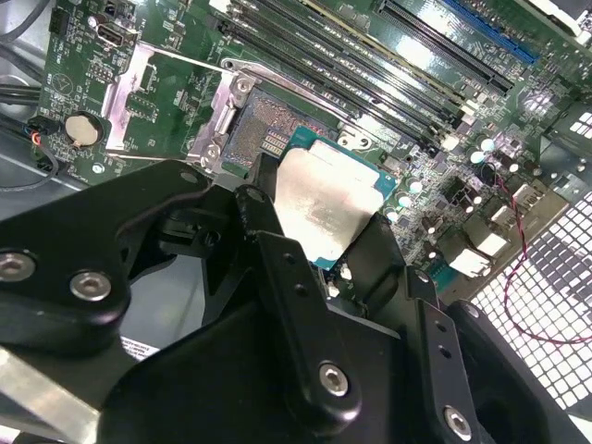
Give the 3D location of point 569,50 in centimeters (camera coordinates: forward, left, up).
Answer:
(15.3, -11.6, 7.2)

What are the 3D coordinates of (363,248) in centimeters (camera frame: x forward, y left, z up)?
(14.5, -2.7, -1.1)

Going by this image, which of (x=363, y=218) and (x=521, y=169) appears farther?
(x=521, y=169)

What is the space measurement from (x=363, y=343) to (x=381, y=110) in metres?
0.173

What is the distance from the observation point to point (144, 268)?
3.73 inches

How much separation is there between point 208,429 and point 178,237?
5.8cm

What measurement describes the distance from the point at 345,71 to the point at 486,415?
0.182m

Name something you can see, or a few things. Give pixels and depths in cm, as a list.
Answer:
- open socket (266, 132): 23.0 cm
- cpu (324, 198): 14.3 cm

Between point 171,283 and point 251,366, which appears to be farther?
point 171,283

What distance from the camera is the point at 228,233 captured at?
0.347 feet

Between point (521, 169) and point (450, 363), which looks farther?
point (521, 169)

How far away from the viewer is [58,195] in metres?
0.238

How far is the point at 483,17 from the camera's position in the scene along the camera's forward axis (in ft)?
0.610

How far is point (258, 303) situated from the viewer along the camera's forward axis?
0.080 meters

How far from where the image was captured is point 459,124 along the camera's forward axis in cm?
20.8

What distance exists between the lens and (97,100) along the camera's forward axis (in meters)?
0.225

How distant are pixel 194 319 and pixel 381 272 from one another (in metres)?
0.132

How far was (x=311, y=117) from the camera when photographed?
0.225 m
